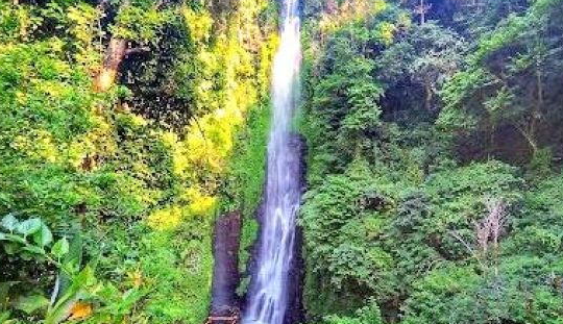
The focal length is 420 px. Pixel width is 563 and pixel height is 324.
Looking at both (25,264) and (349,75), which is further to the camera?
(349,75)

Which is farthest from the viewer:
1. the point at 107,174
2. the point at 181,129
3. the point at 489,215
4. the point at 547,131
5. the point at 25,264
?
the point at 181,129

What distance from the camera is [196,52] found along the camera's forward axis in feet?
42.1

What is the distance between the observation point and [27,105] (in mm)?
4651

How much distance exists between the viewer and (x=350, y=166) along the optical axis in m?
14.0

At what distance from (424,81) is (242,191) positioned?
26.0ft

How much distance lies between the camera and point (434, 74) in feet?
47.8

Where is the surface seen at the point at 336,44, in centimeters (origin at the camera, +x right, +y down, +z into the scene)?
(233, -500, 1763)

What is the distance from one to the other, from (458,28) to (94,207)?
1517 centimetres

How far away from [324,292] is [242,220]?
530 cm

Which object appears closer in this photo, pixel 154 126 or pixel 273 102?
pixel 154 126

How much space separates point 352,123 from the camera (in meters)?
14.1

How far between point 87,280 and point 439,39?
1618 centimetres

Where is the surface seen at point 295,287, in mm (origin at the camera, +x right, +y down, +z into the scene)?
(500, 4319, 14847)

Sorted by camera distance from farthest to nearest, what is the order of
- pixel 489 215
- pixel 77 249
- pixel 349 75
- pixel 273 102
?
1. pixel 273 102
2. pixel 349 75
3. pixel 489 215
4. pixel 77 249

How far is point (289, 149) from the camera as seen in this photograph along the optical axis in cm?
1924

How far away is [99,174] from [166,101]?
262 inches

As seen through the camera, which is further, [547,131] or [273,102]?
[273,102]

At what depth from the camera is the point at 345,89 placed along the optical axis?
1566 centimetres

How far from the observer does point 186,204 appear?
12.8 m

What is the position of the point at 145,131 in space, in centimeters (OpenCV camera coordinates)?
(-342, -77, 1072)

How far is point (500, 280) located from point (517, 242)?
5.31 ft

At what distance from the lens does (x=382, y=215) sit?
11.4 m
